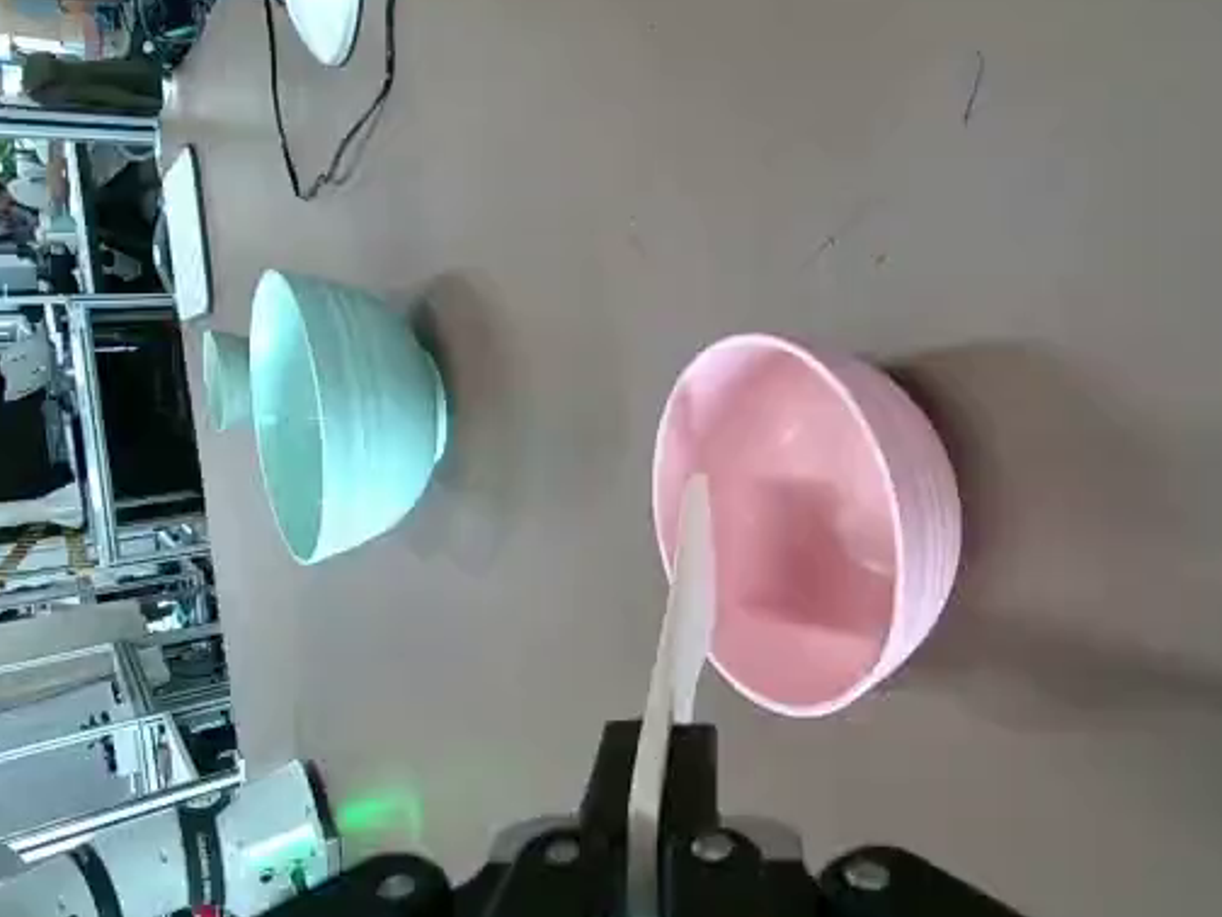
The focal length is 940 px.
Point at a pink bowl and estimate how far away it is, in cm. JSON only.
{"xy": [837, 515], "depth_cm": 32.6}
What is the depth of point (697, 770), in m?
0.13
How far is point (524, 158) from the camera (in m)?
0.52
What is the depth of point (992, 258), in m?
0.28
